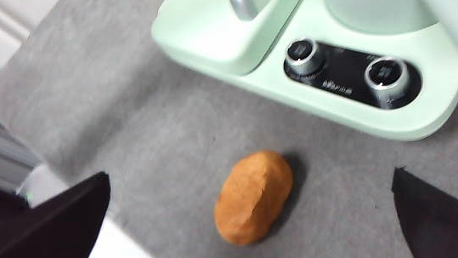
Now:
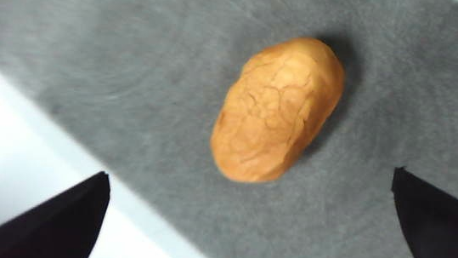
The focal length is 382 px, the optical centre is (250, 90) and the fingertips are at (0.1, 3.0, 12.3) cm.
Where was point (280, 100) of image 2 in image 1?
[249, 181]
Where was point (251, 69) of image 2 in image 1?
[235, 169]
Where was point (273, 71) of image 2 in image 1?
[245, 166]
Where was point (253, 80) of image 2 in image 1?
[236, 173]
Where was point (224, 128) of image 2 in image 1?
[221, 202]
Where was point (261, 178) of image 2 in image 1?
[240, 229]
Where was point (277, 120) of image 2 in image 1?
[248, 192]
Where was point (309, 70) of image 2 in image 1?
[264, 162]
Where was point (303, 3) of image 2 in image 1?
[272, 139]
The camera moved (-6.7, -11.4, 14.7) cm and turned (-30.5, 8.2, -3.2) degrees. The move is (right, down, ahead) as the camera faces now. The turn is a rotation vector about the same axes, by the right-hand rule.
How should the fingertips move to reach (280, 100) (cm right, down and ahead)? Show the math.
In image 1: (249, 181)
Lens distortion: small
Without the rotation = (249, 181) rotated by (30.5, -8.2, 3.2) degrees = (193, -30)
Parallax in y = -30 - 100 = -130 px
Pixels from centre = -30 - 90 = -120 px
Depth = (focal length · move down - pixels from centre · move ahead) / parallax = (382 · (-11.4) - (-120) · 14.7) / (-130) = (-4354.8 - (-1764)) / (-130) = -2590.8 / (-130) = 19.9 cm
Right of the camera = (x - centre x) · depth / focal length = (280 - 250) · 19.9 / 382 = 1.6 cm
Down from the camera = (y - centre y) · depth / focal length = (100 - 90) · 19.9 / 382 = 0.5 cm
Offset = (right, down, depth) - fingertips = (1.6, 0.5, 19.9) - (0.1, 3.0, 12.3) = (1.5, -2.5, 7.6) cm
Would the fingertips close on that exact spot? no
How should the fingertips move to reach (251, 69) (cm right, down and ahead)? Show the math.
In image 1: (235, 169)
Lens distortion: small
Without the rotation = (235, 169) rotated by (30.5, -8.2, 3.2) degrees = (178, -44)
Parallax in y = -44 - 69 = -113 px
Pixels from centre = -44 - 90 = -134 px
Depth = (focal length · move down - pixels from centre · move ahead) / parallax = (382 · (-11.4) - (-134) · 14.7) / (-113) = (-4354.8 - (-1969.8)) / (-113) = -2385 / (-113) = 21.1 cm
Right of the camera = (x - centre x) · depth / focal length = (251 - 250) · 21.1 / 382 = 0.1 cm
Down from the camera = (y - centre y) · depth / focal length = (69 - 90) · 21.1 / 382 = -1.2 cm
Offset = (right, down, depth) - fingertips = (0.1, -1.2, 21.1) - (0.1, 3.0, 12.3) = (0.0, -4.2, 8.8) cm
Would the fingertips close on that exact spot? no
